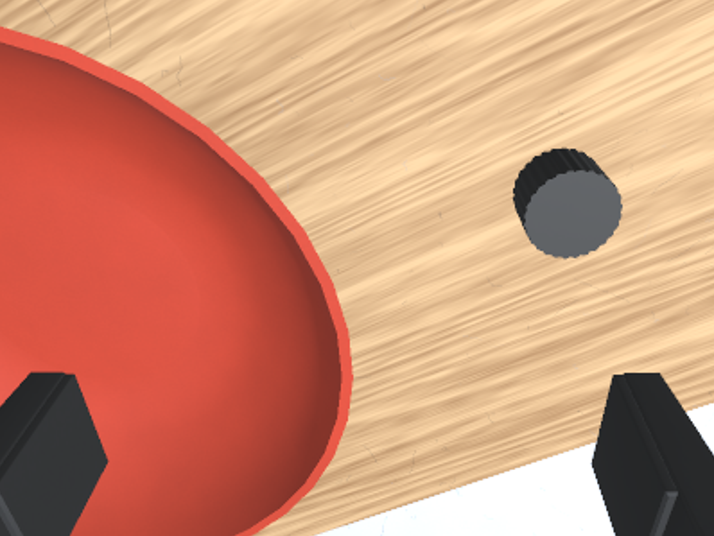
**For the bowl at <122, 294> and the cap at <565, 203>, which is farther from the camera?**
The bowl.

**How far from the camera would you say pixel <702, 368> is, in centimetres?**
20.4 centimetres.

**Give the 3D distance separating the cap at <565, 203> and the bowl at <122, 294>. Measure in centimetres.**
13.7 centimetres.

